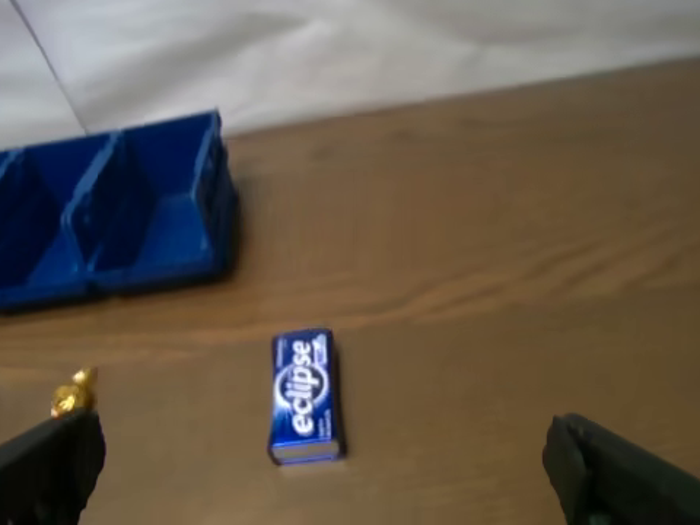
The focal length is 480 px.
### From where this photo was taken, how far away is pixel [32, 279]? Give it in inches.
Looking through the camera, pixel [32, 279] is about 16.0 in away.

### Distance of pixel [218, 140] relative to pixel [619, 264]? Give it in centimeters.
The 3D distance between pixel [619, 264] and pixel [218, 140] comes to 32.8 cm.

